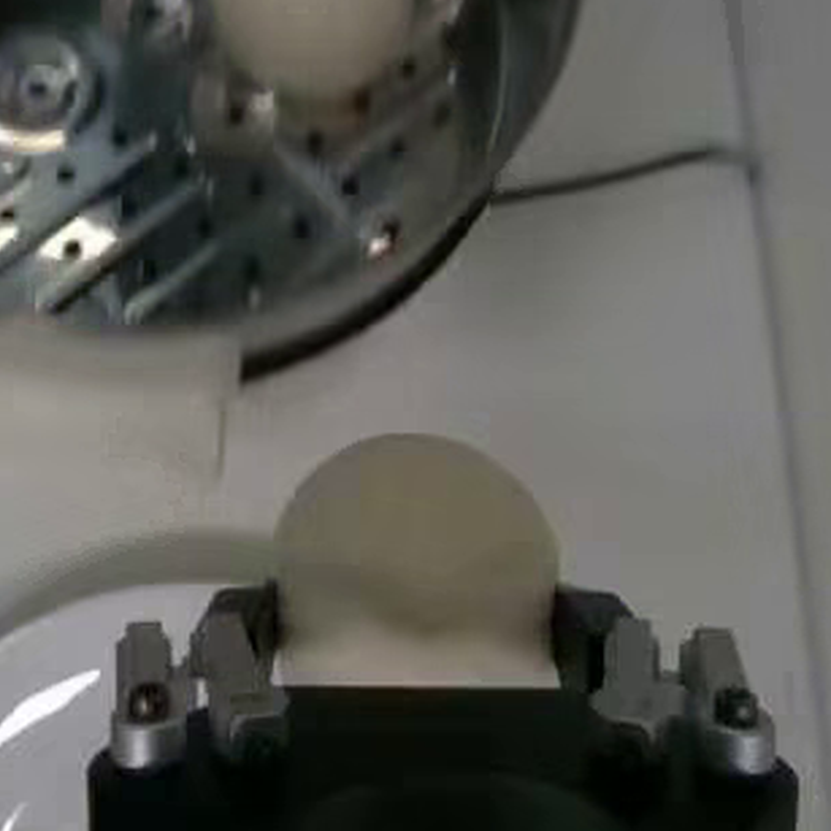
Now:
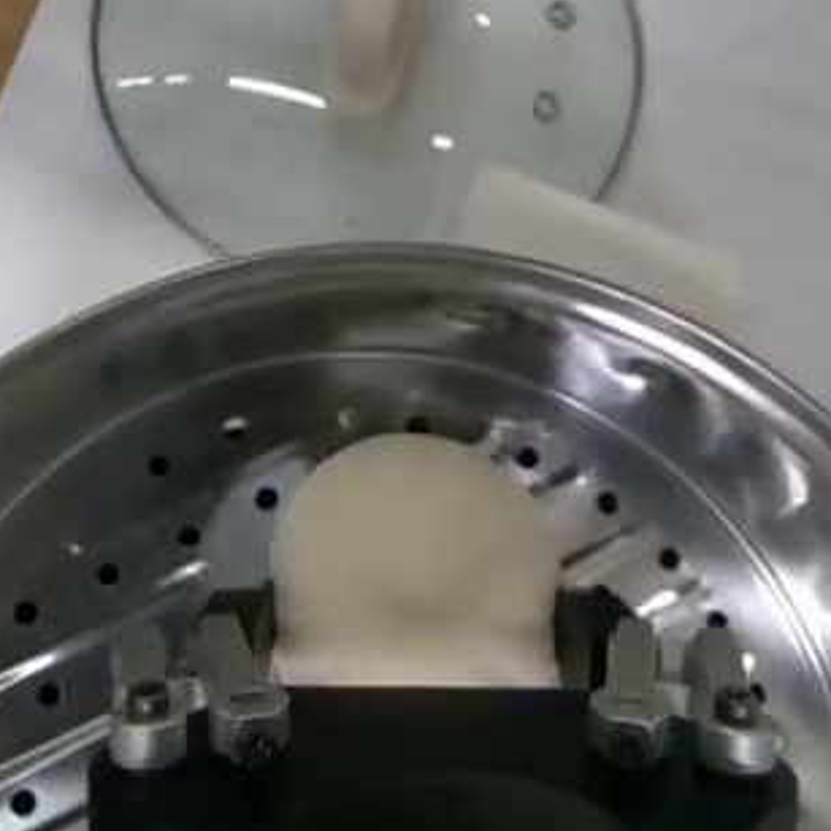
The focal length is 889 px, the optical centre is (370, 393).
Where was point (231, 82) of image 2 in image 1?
out of view
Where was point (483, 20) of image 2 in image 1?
out of view
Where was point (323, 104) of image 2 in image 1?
out of view
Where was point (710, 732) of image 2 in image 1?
on the gripper
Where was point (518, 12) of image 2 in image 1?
out of view
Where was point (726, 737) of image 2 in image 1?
on the gripper
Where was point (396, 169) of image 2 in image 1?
out of view
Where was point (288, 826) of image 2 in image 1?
on the gripper
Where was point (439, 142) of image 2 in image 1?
out of view
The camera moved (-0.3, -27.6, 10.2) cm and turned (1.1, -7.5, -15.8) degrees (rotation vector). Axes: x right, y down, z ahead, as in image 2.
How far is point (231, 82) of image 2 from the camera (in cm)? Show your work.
In image 1: out of view, so can't triangulate
Depth by eye ~ 44.9 cm
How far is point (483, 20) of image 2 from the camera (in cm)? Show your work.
In image 1: out of view, so can't triangulate
Depth by eye ~ 46.5 cm
